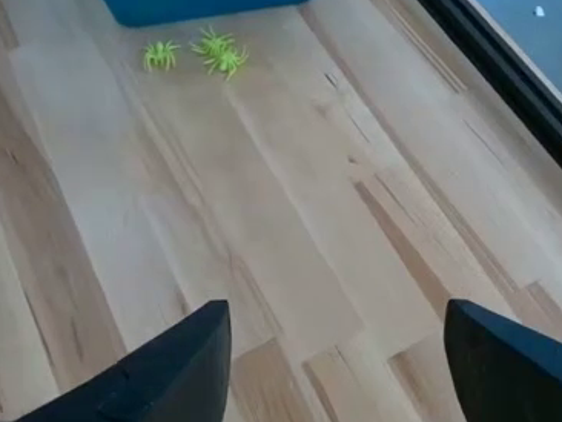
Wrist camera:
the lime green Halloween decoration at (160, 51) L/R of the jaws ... Left
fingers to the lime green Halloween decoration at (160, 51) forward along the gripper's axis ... 0.31 metres
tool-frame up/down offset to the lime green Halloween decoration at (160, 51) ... Up: 0.05 metres
